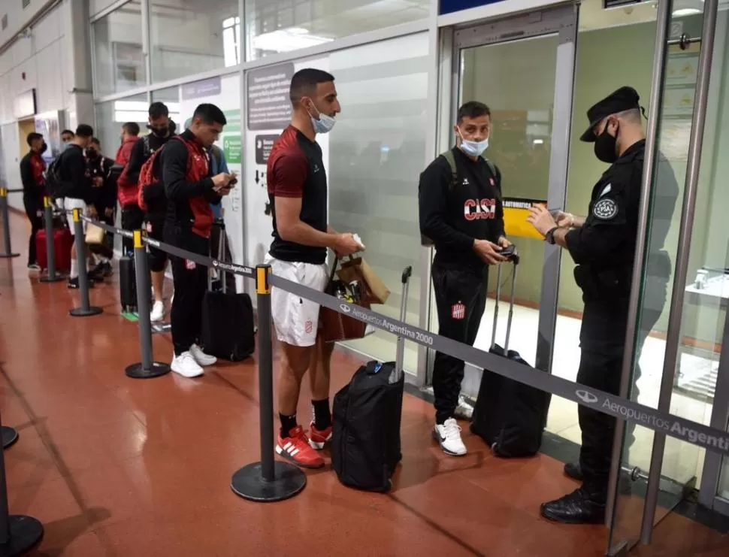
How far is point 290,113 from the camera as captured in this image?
4.75 m

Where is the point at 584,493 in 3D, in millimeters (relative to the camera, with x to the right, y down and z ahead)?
(919, 898, 2531)

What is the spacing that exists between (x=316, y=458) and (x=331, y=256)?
6.89 feet

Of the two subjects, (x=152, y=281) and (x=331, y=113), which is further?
(x=152, y=281)

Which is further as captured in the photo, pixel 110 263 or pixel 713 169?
pixel 110 263

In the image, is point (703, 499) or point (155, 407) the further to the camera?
point (155, 407)

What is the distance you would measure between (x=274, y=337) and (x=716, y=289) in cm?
351

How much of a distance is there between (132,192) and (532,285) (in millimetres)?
3419

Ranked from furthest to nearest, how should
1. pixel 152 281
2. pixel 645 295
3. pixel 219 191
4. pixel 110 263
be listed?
pixel 110 263, pixel 152 281, pixel 219 191, pixel 645 295

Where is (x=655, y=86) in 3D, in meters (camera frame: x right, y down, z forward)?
(0.95, -0.63, 1.98)

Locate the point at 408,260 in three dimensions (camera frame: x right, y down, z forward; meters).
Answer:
(0.29, -0.12, 4.05)

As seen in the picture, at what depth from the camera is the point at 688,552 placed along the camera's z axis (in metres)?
2.33

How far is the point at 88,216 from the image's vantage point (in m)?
5.66

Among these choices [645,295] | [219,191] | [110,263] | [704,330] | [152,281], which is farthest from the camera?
[110,263]

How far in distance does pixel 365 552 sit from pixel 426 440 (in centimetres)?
100

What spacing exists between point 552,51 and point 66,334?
14.0 ft

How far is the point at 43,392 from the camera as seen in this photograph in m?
3.79

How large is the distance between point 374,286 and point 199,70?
4.55 m

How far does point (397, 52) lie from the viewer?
152 inches

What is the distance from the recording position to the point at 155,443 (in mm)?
3156

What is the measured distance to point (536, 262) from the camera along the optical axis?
14.3 ft

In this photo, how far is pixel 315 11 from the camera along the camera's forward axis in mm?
4637

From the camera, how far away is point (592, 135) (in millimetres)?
2449
